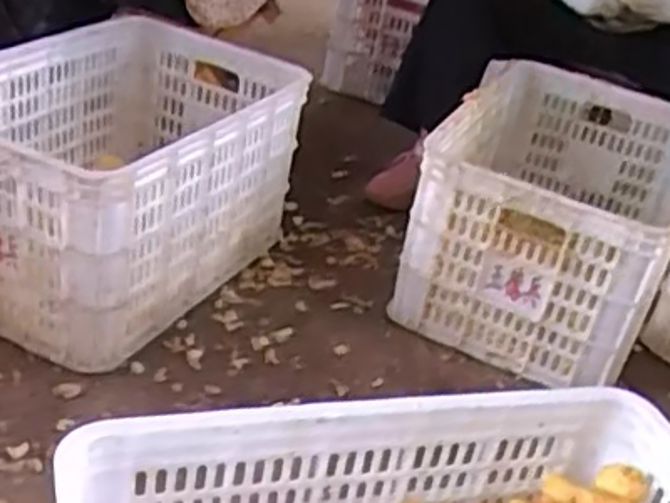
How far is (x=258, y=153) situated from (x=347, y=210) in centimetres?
29.2

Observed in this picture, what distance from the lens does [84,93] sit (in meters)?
1.48

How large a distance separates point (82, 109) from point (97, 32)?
0.440 ft

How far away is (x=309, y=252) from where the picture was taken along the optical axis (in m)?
1.53

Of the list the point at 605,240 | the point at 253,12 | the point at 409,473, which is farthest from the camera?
the point at 253,12

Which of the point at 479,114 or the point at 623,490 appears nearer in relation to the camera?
the point at 623,490

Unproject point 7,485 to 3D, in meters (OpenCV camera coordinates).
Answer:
(-0.359, 0.256, 1.015)

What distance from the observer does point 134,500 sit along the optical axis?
2.433 feet

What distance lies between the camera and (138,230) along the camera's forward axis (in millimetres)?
1138

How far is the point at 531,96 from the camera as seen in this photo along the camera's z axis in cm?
166.9

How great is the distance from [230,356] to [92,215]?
28.7cm

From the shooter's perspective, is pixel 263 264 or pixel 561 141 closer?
pixel 263 264

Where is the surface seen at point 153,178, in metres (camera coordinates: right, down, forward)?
(-0.216, -0.086, 1.103)

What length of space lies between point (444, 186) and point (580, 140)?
1.648 ft

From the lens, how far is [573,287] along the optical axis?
1253 mm

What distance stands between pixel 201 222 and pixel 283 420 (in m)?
0.56

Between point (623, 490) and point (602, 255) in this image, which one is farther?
point (602, 255)

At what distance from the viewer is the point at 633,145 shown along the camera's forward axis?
5.418 feet

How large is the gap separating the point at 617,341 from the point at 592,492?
16.95 inches

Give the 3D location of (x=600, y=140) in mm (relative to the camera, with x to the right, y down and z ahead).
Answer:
(473, -198, 1678)

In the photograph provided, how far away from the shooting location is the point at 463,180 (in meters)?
1.27

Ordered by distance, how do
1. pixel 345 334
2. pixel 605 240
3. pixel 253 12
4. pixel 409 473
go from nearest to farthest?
pixel 409 473, pixel 605 240, pixel 345 334, pixel 253 12

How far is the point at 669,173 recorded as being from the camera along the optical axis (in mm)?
1610
